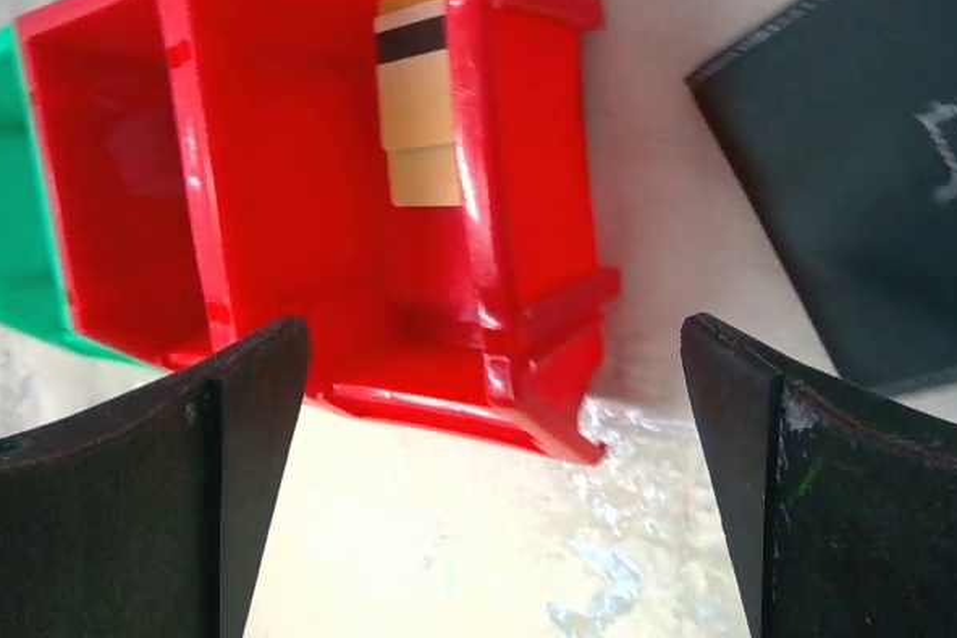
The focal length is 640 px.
Weighing the card holder at (x=876, y=170) against the gold-brown card at (x=413, y=89), the one closer to the hand is the card holder.
